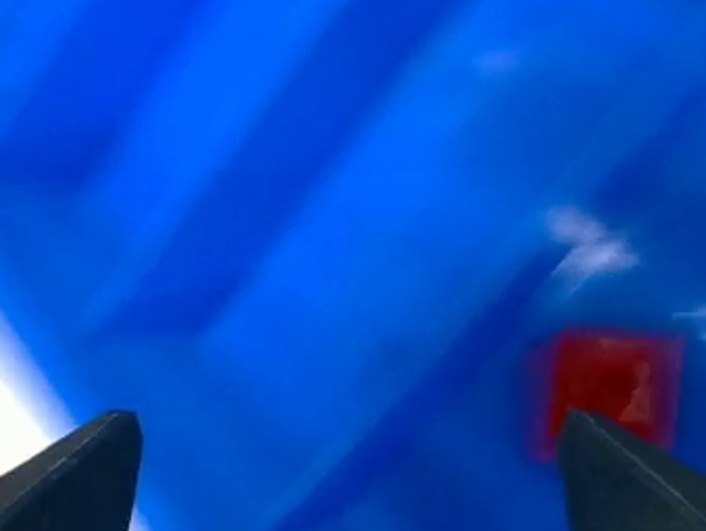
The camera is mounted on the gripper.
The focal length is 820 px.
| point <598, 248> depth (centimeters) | 23.7 |
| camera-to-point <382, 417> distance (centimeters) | 22.9 |
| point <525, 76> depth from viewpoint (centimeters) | 25.2 |
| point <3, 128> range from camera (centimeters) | 28.8 |
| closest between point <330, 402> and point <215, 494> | point <215, 494> |
